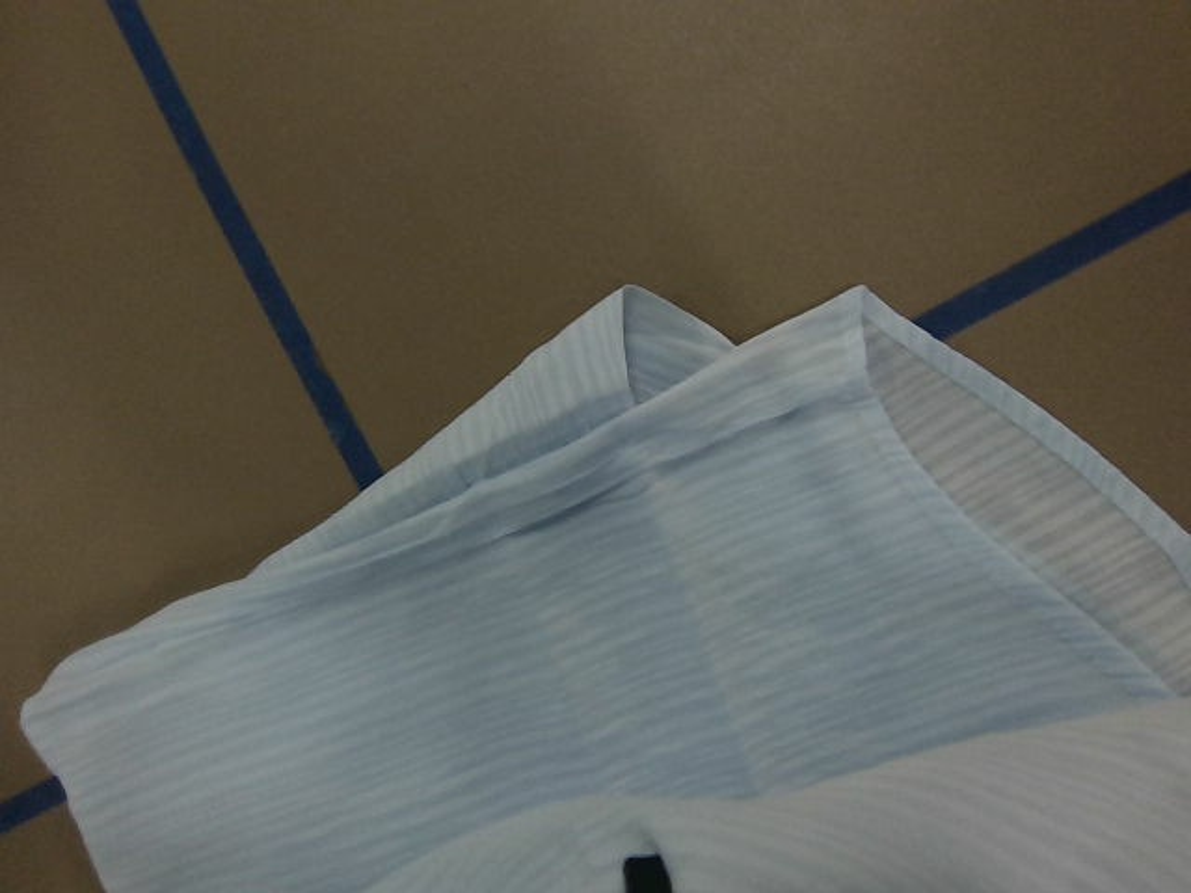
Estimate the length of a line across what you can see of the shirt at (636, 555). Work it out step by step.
Physical size ≈ 33.9 cm
Edges: (33, 699), (1091, 448)
Size in the image = √((1091 − 33)² + (699 − 448)²) = 1087 px
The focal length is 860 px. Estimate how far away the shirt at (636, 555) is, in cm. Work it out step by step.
Distance from the camera = focal length × physical size ÷ size in the image = 860 × 33.9 ÷ 1087 = 26.8 cm
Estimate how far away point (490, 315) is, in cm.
27.1
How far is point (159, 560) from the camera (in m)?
0.289
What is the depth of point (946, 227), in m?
0.250
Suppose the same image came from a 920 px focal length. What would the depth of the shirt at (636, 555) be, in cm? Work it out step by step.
Distance from the camera = focal length × physical size ÷ size in the image = 920 × 33.9 ÷ 1087 = 28.7 cm
